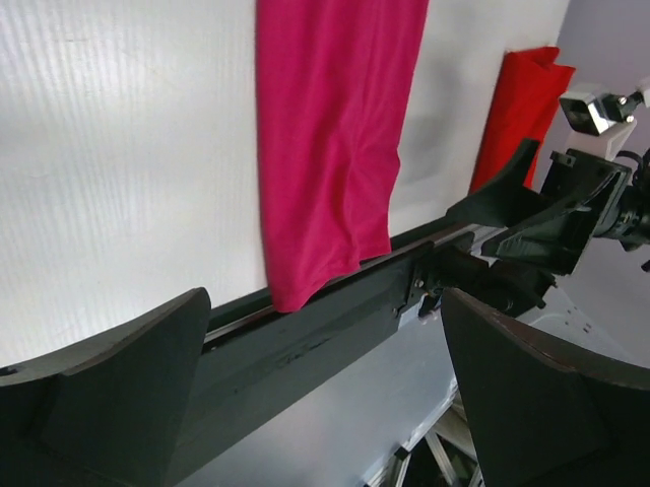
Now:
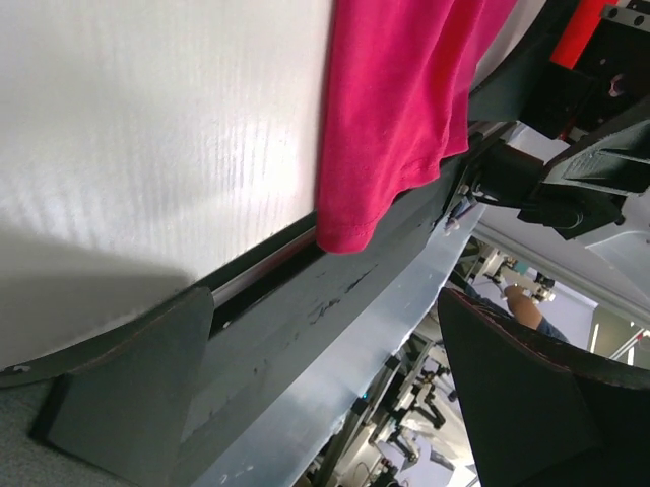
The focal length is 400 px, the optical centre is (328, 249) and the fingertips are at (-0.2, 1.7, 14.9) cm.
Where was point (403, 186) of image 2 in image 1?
[332, 274]
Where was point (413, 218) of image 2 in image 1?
[371, 304]
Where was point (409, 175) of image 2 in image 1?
[336, 267]
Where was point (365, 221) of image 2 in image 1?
[294, 291]
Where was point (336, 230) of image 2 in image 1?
[280, 296]
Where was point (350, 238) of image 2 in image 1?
[288, 301]
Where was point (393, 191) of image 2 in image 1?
[323, 277]
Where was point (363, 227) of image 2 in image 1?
[292, 294]
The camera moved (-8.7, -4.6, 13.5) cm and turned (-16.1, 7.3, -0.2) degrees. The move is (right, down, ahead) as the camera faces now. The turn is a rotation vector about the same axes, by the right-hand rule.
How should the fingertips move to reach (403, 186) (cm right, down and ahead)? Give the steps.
In image 1: (332, 274)
Lens distortion: small
Without the rotation = (332, 274) rotated by (16.1, -7.3, 0.2) degrees = (280, 160)
Disparity in x = 280 - 403 = -123 px
Pixels from centre = 280 - 328 = -48 px
Depth = (focal length × move right - pixels from centre × move ahead) / disparity = (400 × (-8.7) - (-48) × 13.5) / (-123) = (-3480 - (-648)) / (-123) = -2832 / (-123) = 23.0 cm
Right of the camera = (x - centre x) × depth / focal length = (403 - 328) × 23.0 / 400 = 4.3 cm
Down from the camera = (y - centre y) × depth / focal length = (186 - 249) × 23.0 / 400 = -3.6 cm
From the fingertips = (right, down, depth) - fingertips = (4.3, -3.6, 23.0) - (-0.2, 1.7, 14.9) = (4.5, -5.3, 8.1) cm
If I closed now, would that point be between the fingertips? no
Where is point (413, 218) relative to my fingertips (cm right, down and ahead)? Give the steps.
In image 1: (371, 304)
Lens distortion: small
Without the rotation = (371, 304) rotated by (16.1, -7.3, 0.2) degrees = (320, 191)
Disparity in x = 320 - 413 = -93 px
Pixels from centre = 320 - 328 = -8 px
Depth = (focal length × move right - pixels from centre × move ahead) / disparity = (400 × (-8.7) - (-8) × 13.5) / (-93) = (-3480 - (-108)) / (-93) = -3372 / (-93) = 36.3 cm
Right of the camera = (x - centre x) × depth / focal length = (413 - 328) × 36.3 / 400 = 7.7 cm
Down from the camera = (y - centre y) × depth / focal length = (218 - 249) × 36.3 / 400 = -2.8 cm
From the fingertips = (right, down, depth) - fingertips = (7.7, -2.8, 36.3) - (-0.2, 1.7, 14.9) = (7.9, -4.5, 21.4) cm
If I closed now, would that point be between the fingertips? no
